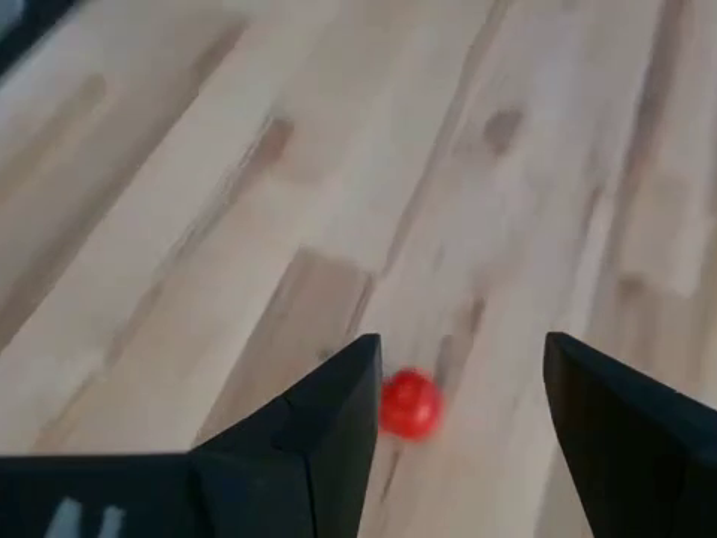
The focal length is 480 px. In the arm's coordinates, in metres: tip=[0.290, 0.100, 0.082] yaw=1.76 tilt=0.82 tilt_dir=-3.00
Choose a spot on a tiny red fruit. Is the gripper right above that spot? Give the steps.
Tiny red fruit: at (413, 404)
Spot straight below the gripper: (431, 420)
Offset right in the image ≈ -0.007 m
Offset up in the image ≈ 0.004 m
Image right, in the arm's axes = (cos(yaw), sin(yaw)) = (cos(1.76), sin(1.76)) = (-0.188, 0.982)
Image up, in the arm's axes = (-sin(yaw), cos(yaw)) = (-0.982, -0.188)
Move = offset right × image right + offset up × image up = -0.007 × (-0.188, 0.982) + 0.004 × (-0.982, -0.188) = (-0.003, -0.008) m
New position = tip + move = (0.290, 0.100) + (-0.003, -0.008) = (0.287, 0.092) m
Distance to move = √((-0.003)² + (-0.008)²) = 0.009 m
Lined up (within 0.02 m)? 0.009 < 0.02, so yes
